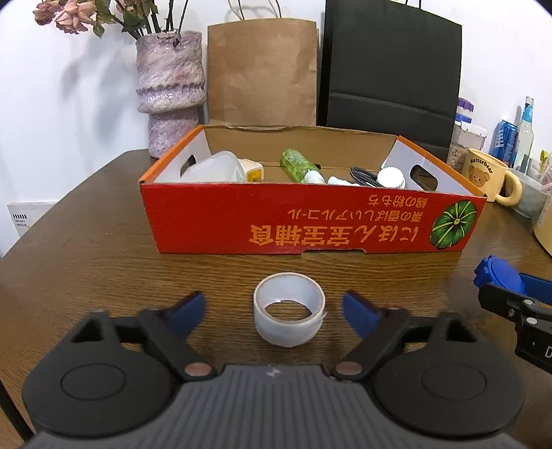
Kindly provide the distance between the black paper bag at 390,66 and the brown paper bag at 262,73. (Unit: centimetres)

Approx. 22 cm.

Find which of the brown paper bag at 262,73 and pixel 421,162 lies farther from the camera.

The brown paper bag at 262,73.

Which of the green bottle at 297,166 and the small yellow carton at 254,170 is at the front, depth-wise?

The small yellow carton.

